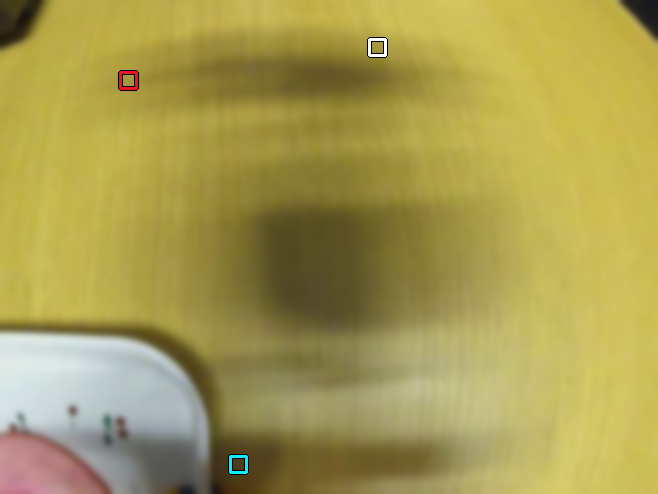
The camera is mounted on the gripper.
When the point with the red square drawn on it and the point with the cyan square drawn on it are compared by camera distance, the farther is the point with the red square drawn on it.
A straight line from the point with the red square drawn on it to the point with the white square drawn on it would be 12.7cm long.
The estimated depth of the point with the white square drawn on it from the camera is 20.0cm.
